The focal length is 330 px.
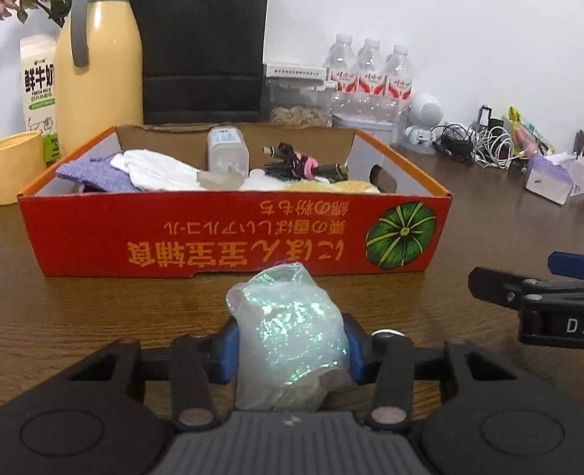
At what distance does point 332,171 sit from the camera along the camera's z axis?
0.30 metres

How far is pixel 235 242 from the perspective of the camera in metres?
0.22

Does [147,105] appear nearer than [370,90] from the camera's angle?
Yes

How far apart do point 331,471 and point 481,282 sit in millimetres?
159

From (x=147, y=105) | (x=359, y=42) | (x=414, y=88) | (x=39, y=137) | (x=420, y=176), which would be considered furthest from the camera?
(x=414, y=88)

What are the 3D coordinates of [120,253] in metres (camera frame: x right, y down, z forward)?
(-0.120, 0.011, 0.209)

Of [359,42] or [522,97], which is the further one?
[522,97]

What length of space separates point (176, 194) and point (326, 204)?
0.10 m

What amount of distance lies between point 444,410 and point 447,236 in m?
0.31

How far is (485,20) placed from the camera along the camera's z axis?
0.58 m

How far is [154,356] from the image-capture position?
0.09m

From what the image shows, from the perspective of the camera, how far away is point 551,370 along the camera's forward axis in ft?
0.55

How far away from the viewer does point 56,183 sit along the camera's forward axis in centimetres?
22.4

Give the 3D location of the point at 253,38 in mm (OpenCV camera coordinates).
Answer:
(-63, -324, 463)

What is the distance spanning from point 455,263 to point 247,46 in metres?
0.45

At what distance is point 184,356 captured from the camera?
0.278 feet

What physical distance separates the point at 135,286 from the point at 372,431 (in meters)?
0.20

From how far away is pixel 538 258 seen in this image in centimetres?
30.6

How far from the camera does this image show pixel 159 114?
50.5cm

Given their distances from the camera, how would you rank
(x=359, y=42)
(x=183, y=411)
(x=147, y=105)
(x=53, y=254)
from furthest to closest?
(x=359, y=42), (x=147, y=105), (x=53, y=254), (x=183, y=411)

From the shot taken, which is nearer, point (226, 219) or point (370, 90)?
point (226, 219)

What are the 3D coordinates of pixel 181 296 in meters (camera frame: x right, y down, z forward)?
(-0.076, 0.040, 0.214)

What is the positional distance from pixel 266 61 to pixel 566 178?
0.65 meters
